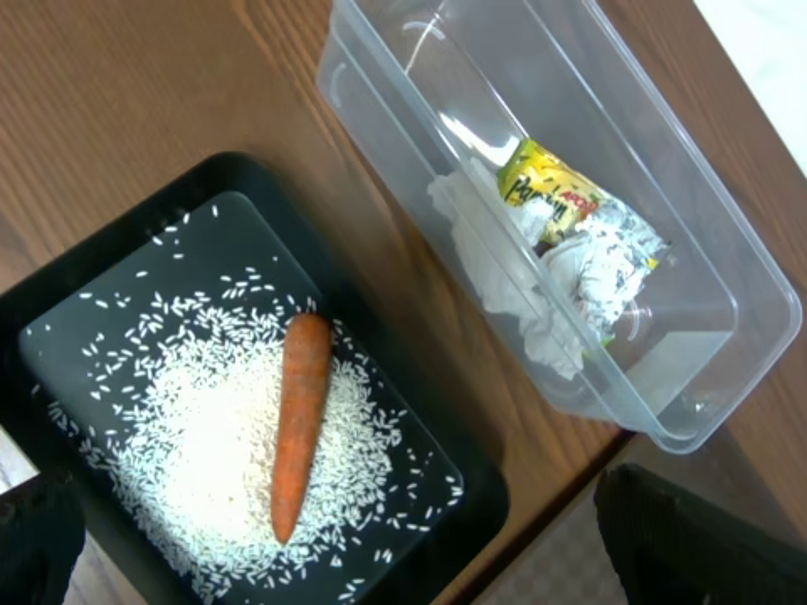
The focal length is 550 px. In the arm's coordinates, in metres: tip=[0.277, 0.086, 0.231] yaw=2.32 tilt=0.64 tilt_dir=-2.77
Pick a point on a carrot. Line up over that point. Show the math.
Carrot: pixel (308, 338)
Going straight down, the gripper lands at: (226, 410)
Offset right in the picture ≈ 0.042 m
Offset up in the picture ≈ 0.043 m
Picture right, in the arm's axes = (cos(yaw), sin(yaw)) = (cos(2.32), sin(2.32)) = (-0.681, 0.732)
Picture up, in the arm's axes = (-sin(yaw), cos(yaw)) = (-0.732, -0.681)
Move = offset right × picture right + offset up × picture up = 0.042 × (-0.681, 0.732) + 0.043 × (-0.732, -0.681) = (-0.060, 0.001) m
Goal = tip + move = (0.277, 0.086) + (-0.060, 0.001) = (0.217, 0.087) m
Distance to move = √((-0.060)² + 0.001²) = 0.060 m
Lined up before moving (within 0.02 m)? 0.060 ≥ 0.02, so no
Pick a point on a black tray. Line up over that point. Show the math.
Black tray: pixel (2, 362)
Going straight down, the gripper lands at: (226, 410)
Offset right in the picture ≈ -0.122 m
Offset up in the picture ≈ 0.026 m
Picture right, in the arm's axes = (cos(yaw), sin(yaw)) = (cos(2.32), sin(2.32)) = (-0.681, 0.732)
Picture up, in the arm's axes = (-sin(yaw), cos(yaw)) = (-0.732, -0.681)
Move = offset right × picture right + offset up × picture up = -0.122 × (-0.681, 0.732) + 0.026 × (-0.732, -0.681) = (0.064, -0.107) m
Goal = tip + move = (0.277, 0.086) + (0.064, -0.107) = (0.341, -0.021) m
Distance to move = √(0.064² + (-0.107)²) = 0.125 m
Lined up before moving (within 0.02 m)? 0.125 ≥ 0.02, so no
